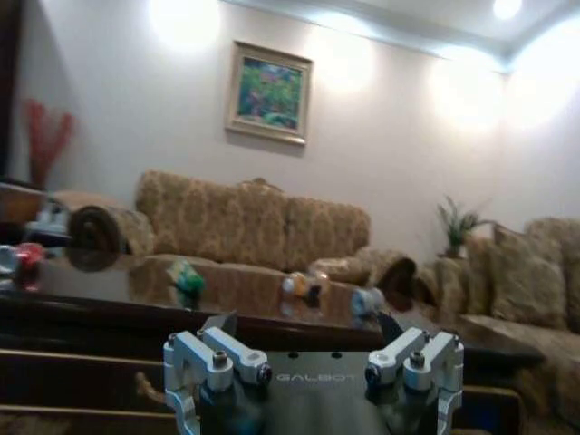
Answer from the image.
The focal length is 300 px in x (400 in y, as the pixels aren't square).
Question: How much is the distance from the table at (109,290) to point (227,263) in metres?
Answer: 1.67 meters

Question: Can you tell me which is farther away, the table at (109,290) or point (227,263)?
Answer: Point (227,263)

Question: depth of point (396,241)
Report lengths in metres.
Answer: 3.07 meters

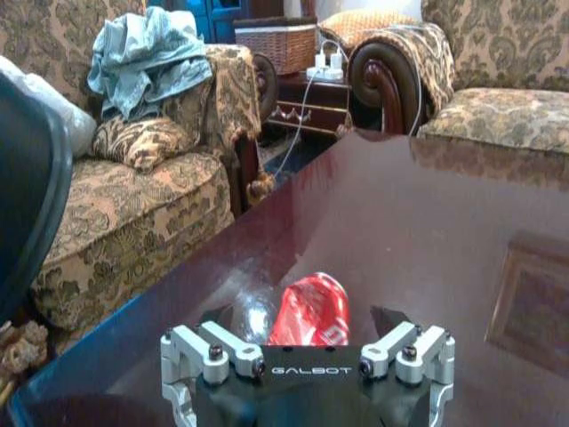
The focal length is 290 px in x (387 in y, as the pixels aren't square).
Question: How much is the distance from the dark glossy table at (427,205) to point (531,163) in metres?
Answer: 0.30 meters

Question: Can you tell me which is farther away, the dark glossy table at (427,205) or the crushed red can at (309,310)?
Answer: The dark glossy table

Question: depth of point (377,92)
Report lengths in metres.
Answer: 1.22 meters

